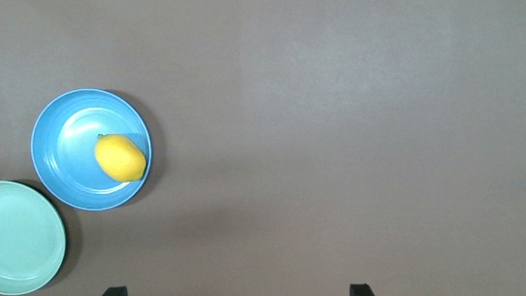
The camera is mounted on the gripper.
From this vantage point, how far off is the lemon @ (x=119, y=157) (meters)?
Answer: ~0.586m
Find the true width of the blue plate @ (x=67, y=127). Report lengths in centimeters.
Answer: ~19.5cm
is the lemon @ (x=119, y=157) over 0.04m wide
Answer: yes
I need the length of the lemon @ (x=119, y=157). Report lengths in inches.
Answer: ~3.7in
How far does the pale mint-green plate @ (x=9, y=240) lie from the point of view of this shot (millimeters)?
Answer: ~648mm
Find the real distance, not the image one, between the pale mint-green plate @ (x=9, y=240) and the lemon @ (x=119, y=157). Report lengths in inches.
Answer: ~10.6in
